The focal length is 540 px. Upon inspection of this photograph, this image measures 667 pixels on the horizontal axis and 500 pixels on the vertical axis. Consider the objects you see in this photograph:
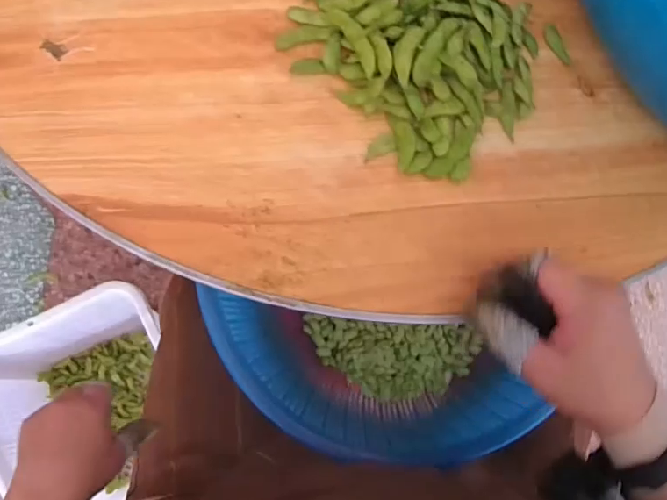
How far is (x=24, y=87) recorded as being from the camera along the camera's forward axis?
0.352 meters

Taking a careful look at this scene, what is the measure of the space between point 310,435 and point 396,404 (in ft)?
0.499

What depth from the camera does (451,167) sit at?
14.27 inches

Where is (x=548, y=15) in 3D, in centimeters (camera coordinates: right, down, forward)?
(18.5, -18.3, 39.3)

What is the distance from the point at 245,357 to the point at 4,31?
357mm

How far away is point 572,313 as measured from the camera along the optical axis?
0.908 feet

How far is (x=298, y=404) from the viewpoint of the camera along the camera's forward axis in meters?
0.496

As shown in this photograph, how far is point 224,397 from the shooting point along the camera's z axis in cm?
53.1

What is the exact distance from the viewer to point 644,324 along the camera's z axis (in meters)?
1.165

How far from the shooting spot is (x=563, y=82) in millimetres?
383

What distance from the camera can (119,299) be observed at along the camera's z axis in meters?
0.771

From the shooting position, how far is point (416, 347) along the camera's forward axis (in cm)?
60.3

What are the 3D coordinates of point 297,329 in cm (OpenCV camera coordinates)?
(-4.0, 9.2, 61.9)

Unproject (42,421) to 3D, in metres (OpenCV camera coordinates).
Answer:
(-0.208, 0.141, 0.351)
